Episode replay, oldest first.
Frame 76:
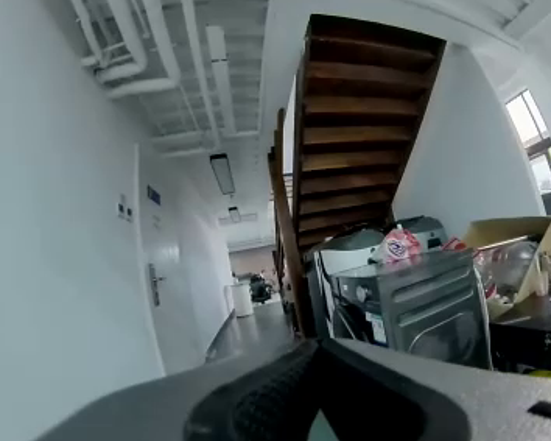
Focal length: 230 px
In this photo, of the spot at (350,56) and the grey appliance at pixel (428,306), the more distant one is the spot at (350,56).
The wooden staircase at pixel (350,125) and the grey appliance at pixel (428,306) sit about 1.74 metres from each other.
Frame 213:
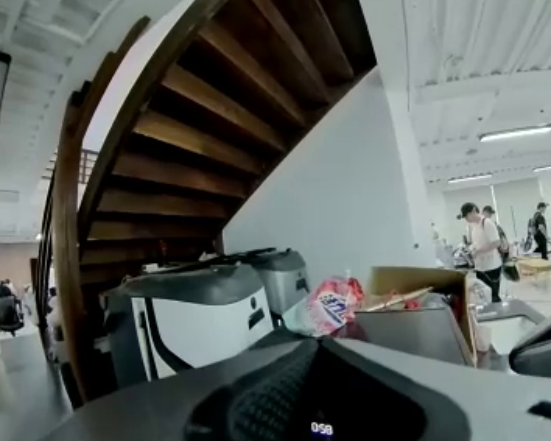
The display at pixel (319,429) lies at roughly 0.34 metres from the camera.
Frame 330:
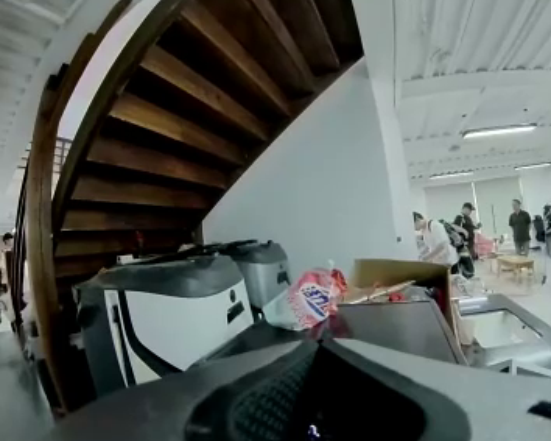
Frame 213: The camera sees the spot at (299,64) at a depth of 1.31 metres.
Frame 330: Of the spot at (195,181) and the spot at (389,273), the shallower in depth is the spot at (389,273).
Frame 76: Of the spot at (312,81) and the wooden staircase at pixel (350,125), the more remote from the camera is the wooden staircase at pixel (350,125).
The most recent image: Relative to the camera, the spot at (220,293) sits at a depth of 0.85 metres.
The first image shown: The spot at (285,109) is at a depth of 2.10 metres.
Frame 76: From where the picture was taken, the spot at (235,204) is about 5.20 metres away.
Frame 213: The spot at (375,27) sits 1.07 metres from the camera.
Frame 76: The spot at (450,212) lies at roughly 1.80 metres from the camera.
